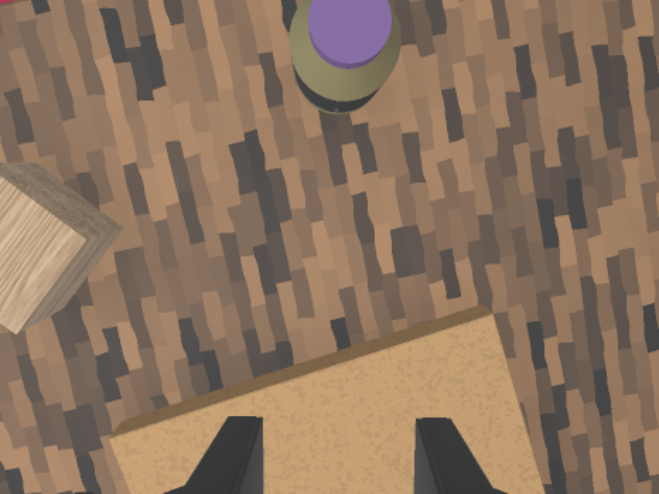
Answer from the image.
Q: Depth to pixel (140, 347), please.
A: 363 mm
B: 627 mm
C: 121 mm
D: 210 mm
A: A
Q: Could you estimate how much farther the block at (17, 242) is from the camera than the bottle at (344, 44)?
A: 67 mm
B: 99 mm
C: 45 mm
A: A
Q: If I'm looking through this camera, how far away is pixel (597, 203)?
A: 358 mm
B: 130 mm
C: 216 mm
A: A
